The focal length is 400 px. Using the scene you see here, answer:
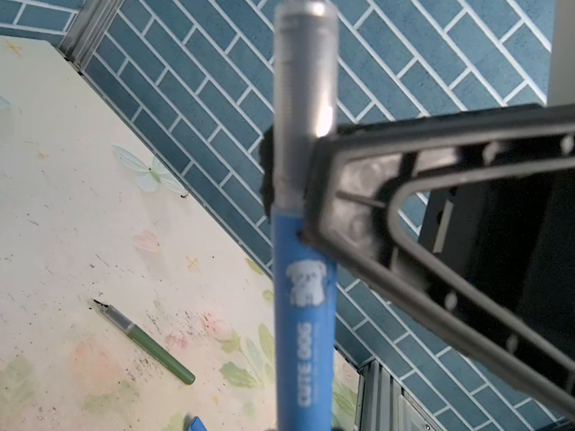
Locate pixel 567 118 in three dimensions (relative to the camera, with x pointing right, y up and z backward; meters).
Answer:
(0.051, 0.016, -0.070)

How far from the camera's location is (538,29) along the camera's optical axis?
1.703 ft

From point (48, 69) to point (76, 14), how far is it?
120 millimetres

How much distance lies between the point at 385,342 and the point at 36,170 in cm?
58.8

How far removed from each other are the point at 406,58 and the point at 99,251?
0.470m

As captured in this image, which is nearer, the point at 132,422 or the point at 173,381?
the point at 132,422

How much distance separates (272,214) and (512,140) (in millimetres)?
46

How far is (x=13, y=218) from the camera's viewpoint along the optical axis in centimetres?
39.0

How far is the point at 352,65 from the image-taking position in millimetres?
593

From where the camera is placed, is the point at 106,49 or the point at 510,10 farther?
the point at 106,49

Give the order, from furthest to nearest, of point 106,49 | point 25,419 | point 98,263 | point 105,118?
point 106,49
point 105,118
point 98,263
point 25,419

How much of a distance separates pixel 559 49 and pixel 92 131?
0.573 metres

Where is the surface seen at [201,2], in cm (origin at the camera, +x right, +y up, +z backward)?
(-13.3, 30.9, -62.4)

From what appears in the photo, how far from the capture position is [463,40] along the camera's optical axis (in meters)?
0.546

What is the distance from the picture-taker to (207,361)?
446 mm

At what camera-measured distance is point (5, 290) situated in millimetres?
341

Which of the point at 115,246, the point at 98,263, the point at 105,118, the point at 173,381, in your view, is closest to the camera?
the point at 173,381

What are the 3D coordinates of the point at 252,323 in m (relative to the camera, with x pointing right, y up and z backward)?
(-0.047, -0.139, -0.543)

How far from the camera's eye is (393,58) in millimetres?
576

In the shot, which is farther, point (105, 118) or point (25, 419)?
point (105, 118)

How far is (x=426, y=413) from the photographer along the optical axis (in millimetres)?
727

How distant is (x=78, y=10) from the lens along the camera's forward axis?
64.1 centimetres

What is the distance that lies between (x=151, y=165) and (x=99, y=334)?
293mm
